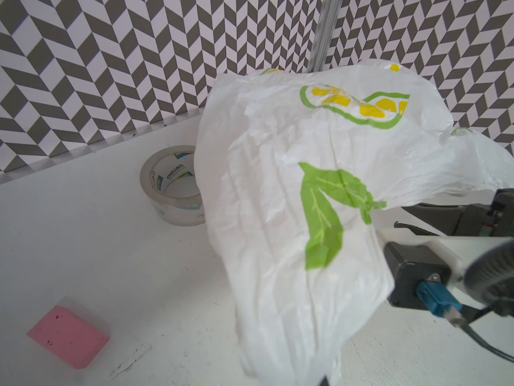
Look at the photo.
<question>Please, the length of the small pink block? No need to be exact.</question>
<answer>63 millimetres.</answer>
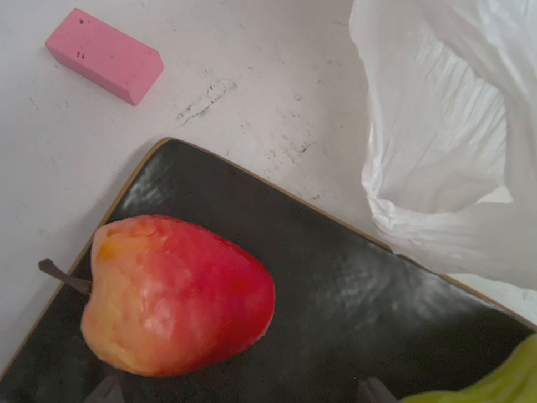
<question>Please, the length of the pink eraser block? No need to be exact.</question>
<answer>63 millimetres.</answer>
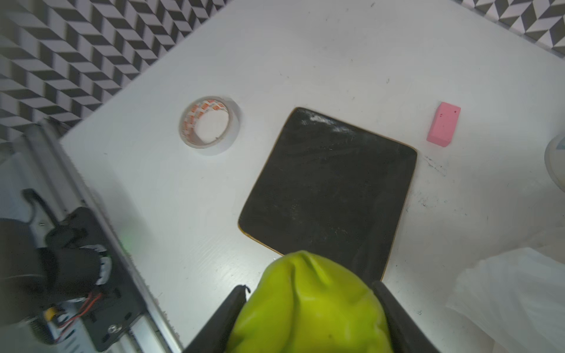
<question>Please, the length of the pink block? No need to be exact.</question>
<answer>64 millimetres.</answer>
